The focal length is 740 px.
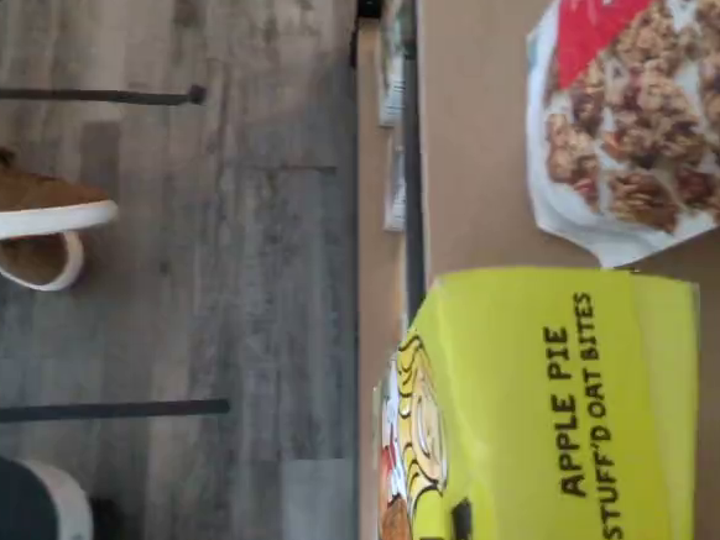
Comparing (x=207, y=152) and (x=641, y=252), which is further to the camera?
(x=207, y=152)

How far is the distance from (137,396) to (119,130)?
15.74 inches

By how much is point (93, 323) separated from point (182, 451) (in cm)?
21.8

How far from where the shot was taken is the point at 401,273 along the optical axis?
2.969ft

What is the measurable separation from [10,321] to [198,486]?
344 millimetres

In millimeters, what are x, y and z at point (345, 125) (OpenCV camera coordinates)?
(-22, -222, 1148)

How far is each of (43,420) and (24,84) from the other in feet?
1.665

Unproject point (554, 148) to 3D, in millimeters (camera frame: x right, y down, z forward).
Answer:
(76, -47, 293)

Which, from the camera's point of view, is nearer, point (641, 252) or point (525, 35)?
point (641, 252)

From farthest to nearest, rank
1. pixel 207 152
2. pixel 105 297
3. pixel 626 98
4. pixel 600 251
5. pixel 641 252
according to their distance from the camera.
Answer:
pixel 207 152
pixel 105 297
pixel 600 251
pixel 641 252
pixel 626 98

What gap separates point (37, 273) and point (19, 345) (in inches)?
4.19

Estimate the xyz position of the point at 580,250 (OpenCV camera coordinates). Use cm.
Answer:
(9.4, -0.8, 31.8)

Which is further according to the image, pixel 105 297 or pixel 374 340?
pixel 105 297

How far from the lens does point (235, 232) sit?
1.085 m

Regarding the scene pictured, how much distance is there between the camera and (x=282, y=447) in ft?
3.271

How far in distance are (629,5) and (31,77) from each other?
1.089 meters

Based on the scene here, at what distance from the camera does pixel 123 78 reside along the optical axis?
115.2 centimetres

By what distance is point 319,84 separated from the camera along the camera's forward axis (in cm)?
116.7

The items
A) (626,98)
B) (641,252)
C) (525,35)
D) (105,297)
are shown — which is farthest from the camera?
(105,297)

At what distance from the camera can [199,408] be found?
1.007 metres

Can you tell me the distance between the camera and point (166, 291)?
105.4 centimetres

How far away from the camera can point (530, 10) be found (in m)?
0.352

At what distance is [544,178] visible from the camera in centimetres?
30.2
